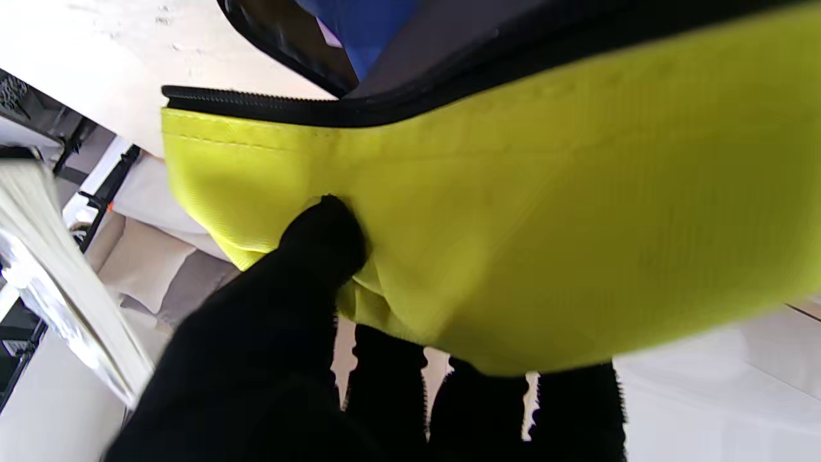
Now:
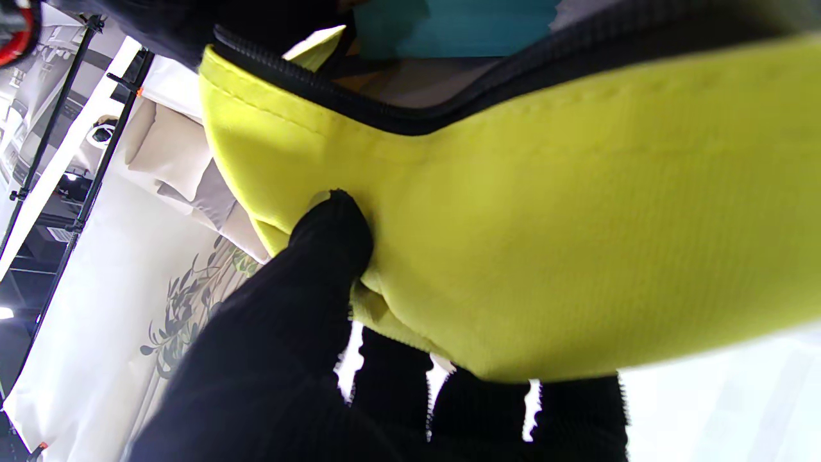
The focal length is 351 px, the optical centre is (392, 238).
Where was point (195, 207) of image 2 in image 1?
[159, 319]
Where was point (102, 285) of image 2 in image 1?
[50, 414]
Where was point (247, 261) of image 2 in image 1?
hidden
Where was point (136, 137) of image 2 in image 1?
[102, 251]
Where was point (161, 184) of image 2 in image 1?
[125, 297]
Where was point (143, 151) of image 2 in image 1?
[108, 265]
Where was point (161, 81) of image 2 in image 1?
[133, 195]
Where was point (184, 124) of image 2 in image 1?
[153, 236]
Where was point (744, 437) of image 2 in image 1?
out of view
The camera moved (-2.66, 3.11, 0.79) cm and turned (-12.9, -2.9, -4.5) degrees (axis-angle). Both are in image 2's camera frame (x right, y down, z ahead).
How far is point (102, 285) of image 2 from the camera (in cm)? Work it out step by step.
In image 1: (50, 414)
Lens distortion: too large to triangulate
Depth ≈ 83.4 cm
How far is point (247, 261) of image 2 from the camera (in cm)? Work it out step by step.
In image 1: hidden, so can't triangulate
Depth ≈ 71.1 cm
